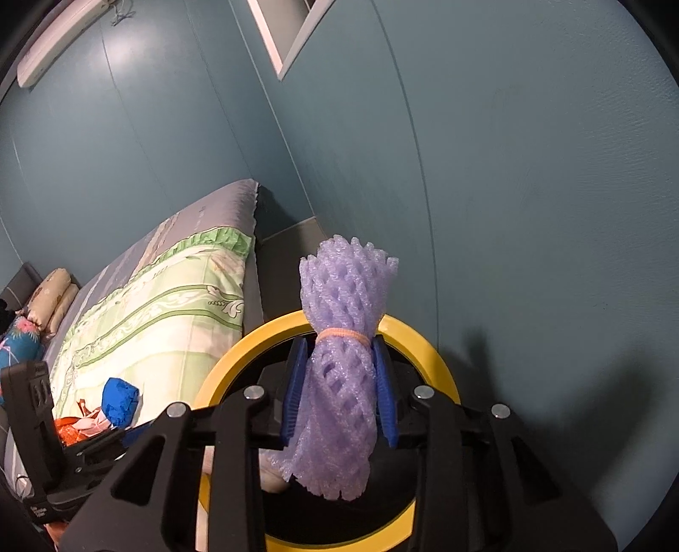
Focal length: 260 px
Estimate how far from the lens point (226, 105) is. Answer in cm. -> 119.8 cm.
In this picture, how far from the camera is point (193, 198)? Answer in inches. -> 57.2 in.
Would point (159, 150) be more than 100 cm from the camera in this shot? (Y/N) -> Y.
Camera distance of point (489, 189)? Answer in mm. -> 127 mm.
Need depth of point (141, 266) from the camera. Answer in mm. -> 936 mm.
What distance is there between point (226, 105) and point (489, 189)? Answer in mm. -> 1620 mm.
